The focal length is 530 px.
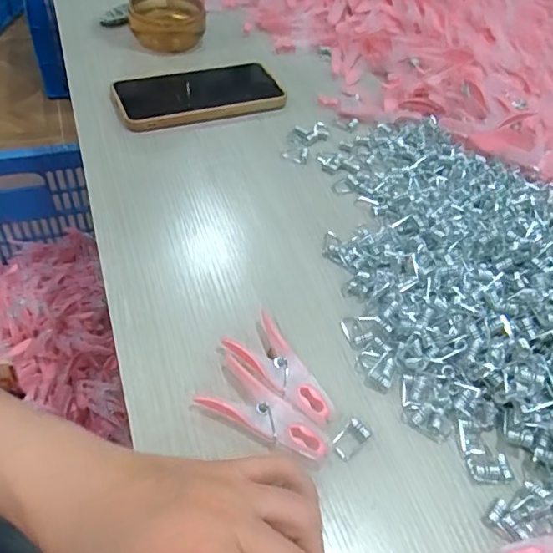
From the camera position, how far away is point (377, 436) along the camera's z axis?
0.303 metres

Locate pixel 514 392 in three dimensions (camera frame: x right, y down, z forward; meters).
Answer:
(0.139, 0.068, 0.307)

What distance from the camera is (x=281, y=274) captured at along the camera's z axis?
384 millimetres

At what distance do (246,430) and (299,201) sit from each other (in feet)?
0.664

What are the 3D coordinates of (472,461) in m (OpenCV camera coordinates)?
(0.110, 0.104, 0.296)

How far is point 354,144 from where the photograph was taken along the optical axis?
1.598 feet

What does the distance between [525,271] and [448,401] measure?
0.103 m

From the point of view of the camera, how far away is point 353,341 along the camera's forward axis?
0.345 m

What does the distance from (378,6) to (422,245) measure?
1.242 feet

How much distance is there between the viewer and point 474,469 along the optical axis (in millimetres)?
293

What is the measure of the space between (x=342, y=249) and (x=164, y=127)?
0.207 metres

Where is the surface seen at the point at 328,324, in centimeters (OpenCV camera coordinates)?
(3.5, 3.2, 35.4)

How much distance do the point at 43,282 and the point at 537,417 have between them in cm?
83.8

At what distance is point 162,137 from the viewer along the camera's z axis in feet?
1.551

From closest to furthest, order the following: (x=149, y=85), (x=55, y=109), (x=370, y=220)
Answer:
(x=370, y=220)
(x=149, y=85)
(x=55, y=109)

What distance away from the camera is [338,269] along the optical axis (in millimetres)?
384

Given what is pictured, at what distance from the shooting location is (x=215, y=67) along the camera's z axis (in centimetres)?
54.3

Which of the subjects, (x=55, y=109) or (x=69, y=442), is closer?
(x=69, y=442)

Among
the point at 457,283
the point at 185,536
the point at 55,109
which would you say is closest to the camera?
the point at 185,536

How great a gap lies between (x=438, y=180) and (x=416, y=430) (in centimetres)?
22.9

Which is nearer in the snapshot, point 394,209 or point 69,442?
point 69,442

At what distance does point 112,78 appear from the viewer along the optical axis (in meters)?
0.507

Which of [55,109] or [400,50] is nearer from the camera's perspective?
[400,50]
